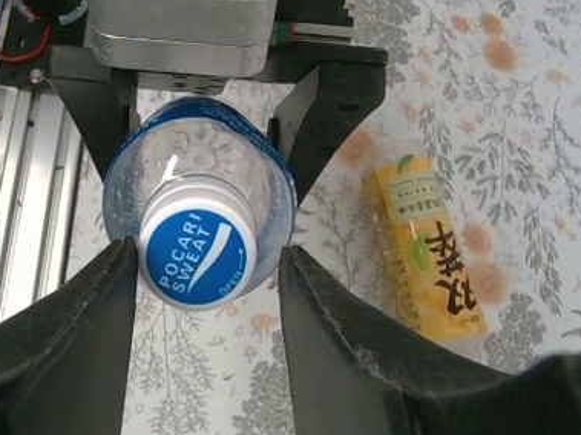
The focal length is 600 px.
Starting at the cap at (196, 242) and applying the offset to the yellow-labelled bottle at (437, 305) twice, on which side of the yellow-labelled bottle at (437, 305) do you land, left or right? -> right
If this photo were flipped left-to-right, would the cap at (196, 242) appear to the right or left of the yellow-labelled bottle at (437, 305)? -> right
